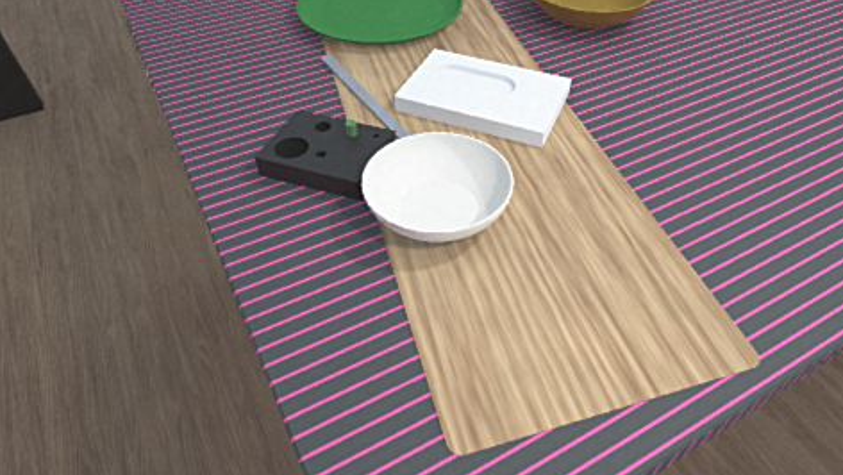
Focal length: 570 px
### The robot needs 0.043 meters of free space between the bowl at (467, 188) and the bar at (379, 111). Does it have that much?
No

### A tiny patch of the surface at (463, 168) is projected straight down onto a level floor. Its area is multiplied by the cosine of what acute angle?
Approximately 41°

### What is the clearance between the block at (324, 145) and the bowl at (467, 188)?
Approximately 0.007 meters

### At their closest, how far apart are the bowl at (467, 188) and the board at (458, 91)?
Approximately 0.055 meters

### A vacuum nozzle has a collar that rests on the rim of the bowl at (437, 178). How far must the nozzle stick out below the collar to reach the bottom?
Approximately 0.032 meters

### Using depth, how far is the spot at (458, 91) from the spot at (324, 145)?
Approximately 0.149 meters

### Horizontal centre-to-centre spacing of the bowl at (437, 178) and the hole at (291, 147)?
Approximately 0.139 meters

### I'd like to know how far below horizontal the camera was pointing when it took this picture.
Approximately 47°

